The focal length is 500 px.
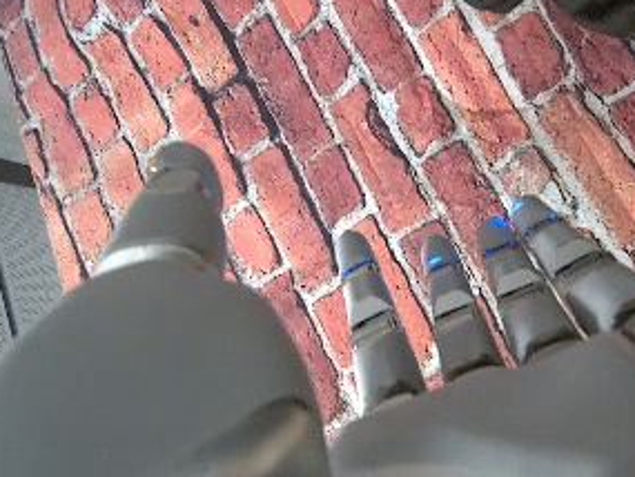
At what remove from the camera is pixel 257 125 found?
68.0 cm

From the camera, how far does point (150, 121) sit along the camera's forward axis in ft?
2.467

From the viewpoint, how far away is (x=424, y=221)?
572mm

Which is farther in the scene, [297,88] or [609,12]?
[297,88]

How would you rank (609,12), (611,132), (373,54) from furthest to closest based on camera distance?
(373,54) > (611,132) > (609,12)

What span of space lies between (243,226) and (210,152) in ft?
0.349

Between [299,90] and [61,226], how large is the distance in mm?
403

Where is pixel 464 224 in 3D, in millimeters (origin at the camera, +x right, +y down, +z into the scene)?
(171, -15, 550)

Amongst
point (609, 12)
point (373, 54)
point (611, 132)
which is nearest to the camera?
point (609, 12)

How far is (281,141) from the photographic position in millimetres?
664

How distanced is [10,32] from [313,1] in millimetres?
515

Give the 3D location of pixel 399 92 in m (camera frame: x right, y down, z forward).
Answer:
(0.104, -0.164, 0.601)

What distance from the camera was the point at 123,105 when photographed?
2.534 ft

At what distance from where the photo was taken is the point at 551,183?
512 millimetres

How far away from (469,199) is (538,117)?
11.5 centimetres

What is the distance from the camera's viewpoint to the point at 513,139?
1.761 feet

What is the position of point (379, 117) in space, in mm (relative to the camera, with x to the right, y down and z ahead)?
(81, -137, 610)

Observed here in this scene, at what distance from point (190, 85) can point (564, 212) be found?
1.694 feet

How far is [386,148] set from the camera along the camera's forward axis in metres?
0.602

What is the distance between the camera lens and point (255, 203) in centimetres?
67.4

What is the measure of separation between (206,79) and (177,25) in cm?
7.9

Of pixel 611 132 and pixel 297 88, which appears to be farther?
pixel 297 88
